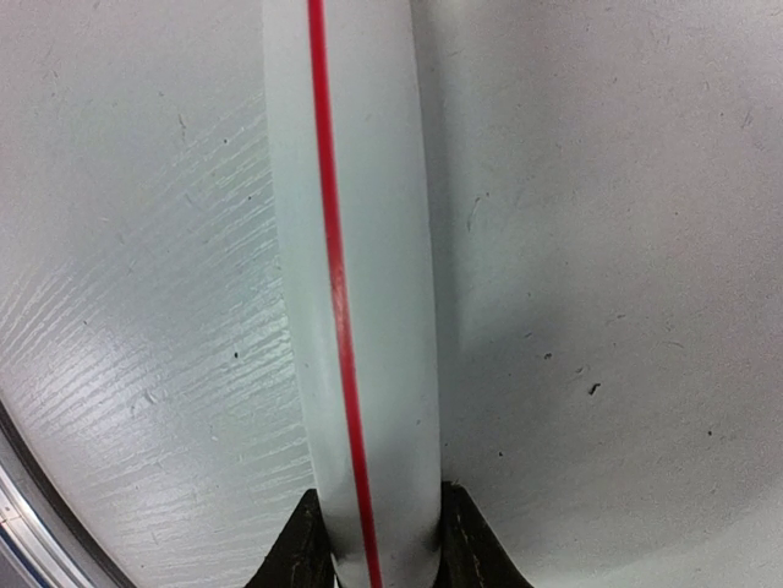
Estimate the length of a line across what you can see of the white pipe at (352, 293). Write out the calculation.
Actual span: about 2.7 cm
Edges: (286, 298), (432, 287)
Span in the image = sqrt((432 - 286)^2 + (298 - 287)^2) = 146 px
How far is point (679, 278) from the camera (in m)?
0.075
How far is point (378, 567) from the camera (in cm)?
7.9
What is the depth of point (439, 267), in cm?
8.3
